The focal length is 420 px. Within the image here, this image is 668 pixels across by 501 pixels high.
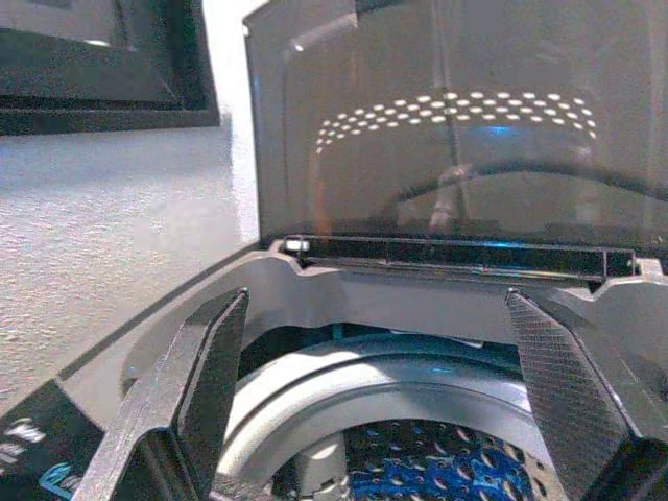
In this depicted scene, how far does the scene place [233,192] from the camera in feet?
2.276

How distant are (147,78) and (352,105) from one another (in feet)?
1.003

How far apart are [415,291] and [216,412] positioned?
13.79 inches

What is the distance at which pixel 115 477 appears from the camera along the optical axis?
0.062m

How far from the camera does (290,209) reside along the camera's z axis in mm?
507

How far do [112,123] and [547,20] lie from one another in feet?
1.552

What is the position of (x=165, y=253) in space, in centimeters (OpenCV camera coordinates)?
(-23.4, 0.9, 58.5)

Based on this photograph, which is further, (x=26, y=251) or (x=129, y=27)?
(x=129, y=27)

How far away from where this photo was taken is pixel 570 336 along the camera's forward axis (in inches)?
3.35

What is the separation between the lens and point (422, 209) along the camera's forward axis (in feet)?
1.498

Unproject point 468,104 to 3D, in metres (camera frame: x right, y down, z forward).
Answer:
(0.126, -0.133, 0.397)

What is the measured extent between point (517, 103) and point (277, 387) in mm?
366

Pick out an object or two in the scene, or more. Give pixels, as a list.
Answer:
- drum (418, 439)

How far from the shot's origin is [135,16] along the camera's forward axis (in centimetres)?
55.7

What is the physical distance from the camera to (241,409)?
0.432 m

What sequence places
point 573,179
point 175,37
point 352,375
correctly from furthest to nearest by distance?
point 175,37, point 352,375, point 573,179

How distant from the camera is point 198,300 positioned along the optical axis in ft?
1.297
